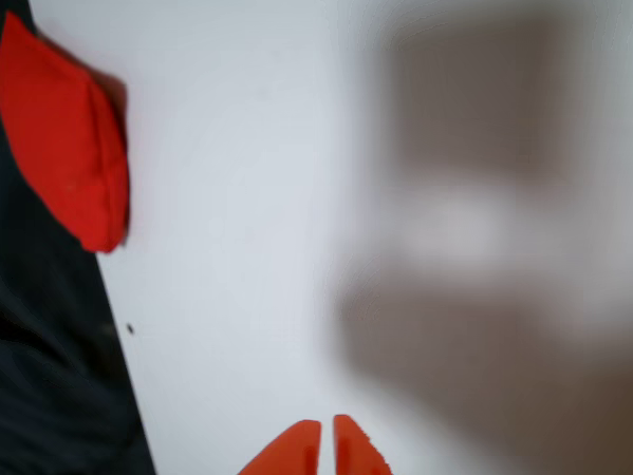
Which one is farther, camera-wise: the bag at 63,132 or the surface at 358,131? the bag at 63,132
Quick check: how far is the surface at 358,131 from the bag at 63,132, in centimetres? 14.3 centimetres
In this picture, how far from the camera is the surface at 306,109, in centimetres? 12.0 centimetres
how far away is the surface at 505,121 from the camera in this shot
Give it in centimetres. 9.3 centimetres
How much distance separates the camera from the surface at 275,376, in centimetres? 17.5 centimetres
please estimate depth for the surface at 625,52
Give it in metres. 0.077 metres
